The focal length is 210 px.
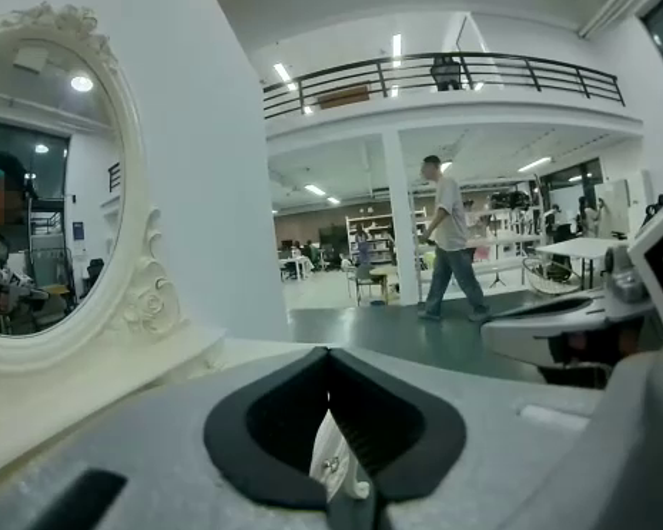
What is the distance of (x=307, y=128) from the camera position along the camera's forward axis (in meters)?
2.710

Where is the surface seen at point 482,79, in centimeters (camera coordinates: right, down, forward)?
(234.4, -272.9, 215.4)

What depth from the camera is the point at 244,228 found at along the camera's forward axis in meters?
0.896

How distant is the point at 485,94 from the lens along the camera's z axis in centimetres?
200.6

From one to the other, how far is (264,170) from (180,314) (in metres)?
0.890

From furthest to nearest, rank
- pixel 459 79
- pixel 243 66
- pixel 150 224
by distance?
pixel 459 79 → pixel 243 66 → pixel 150 224

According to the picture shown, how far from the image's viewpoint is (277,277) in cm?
118.7

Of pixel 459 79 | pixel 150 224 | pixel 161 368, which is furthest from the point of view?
pixel 459 79

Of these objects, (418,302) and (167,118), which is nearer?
(167,118)

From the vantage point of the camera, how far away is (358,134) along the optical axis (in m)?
2.573

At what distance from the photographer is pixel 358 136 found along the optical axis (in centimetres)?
259.4

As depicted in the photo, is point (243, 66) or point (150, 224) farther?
point (243, 66)

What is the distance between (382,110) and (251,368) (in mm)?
3152

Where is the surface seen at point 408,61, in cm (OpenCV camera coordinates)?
(121.9, -304.3, 233.4)

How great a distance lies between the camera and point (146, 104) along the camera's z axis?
0.366 m

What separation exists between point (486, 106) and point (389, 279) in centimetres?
287.7

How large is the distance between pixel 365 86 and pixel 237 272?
10.640 ft

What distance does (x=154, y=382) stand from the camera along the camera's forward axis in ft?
1.006

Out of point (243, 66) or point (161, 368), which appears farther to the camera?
point (243, 66)

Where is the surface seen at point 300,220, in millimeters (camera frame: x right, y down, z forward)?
(-729, -1041, 4853)

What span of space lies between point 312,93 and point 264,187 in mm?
2686

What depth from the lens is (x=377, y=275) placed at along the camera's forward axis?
3235 mm

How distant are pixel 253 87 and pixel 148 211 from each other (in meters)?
1.030
